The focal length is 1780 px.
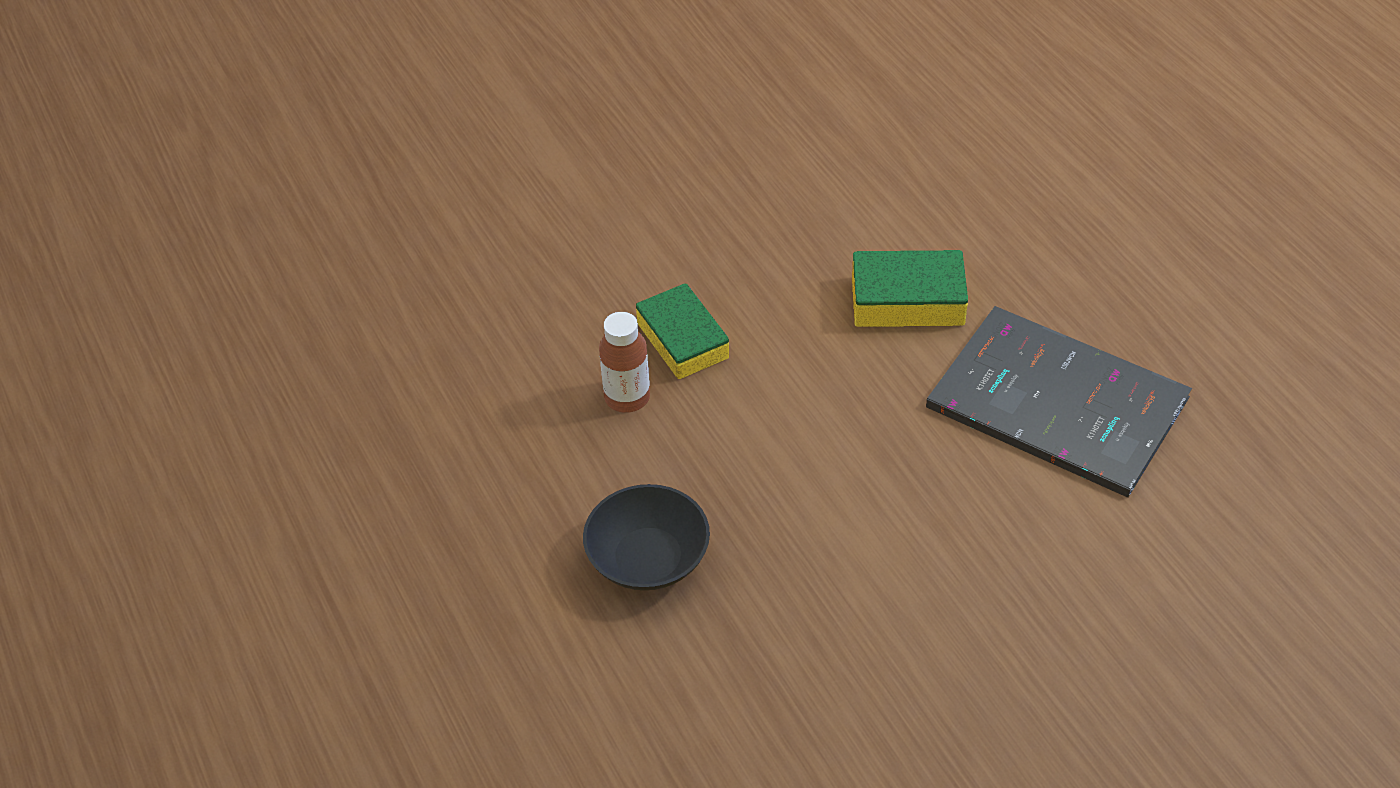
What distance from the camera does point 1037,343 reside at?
167.3cm

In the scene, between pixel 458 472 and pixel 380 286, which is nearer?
pixel 458 472

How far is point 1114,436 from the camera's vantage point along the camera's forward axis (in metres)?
1.597

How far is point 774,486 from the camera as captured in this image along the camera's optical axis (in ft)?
5.207

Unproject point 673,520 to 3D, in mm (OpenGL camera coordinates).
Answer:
(-23, -111, -1552)

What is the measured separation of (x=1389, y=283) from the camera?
5.668ft

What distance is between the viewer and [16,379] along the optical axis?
1.699 metres

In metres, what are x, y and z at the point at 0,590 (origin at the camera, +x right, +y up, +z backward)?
(-0.606, -0.170, -1.538)

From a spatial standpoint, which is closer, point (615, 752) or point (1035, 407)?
point (615, 752)

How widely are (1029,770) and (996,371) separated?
0.408 metres

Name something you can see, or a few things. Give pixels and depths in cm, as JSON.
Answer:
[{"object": "sponge", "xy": [909, 288], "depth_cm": 169.2}, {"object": "book", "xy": [1060, 400], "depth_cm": 162.7}]

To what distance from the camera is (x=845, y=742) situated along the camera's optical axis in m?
1.416

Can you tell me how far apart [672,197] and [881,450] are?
0.392 metres

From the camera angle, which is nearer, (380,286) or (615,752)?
(615,752)

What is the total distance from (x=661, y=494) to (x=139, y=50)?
906 mm

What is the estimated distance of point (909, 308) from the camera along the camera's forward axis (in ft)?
5.539

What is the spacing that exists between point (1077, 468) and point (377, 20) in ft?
3.227

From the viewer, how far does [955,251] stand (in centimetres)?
172.2
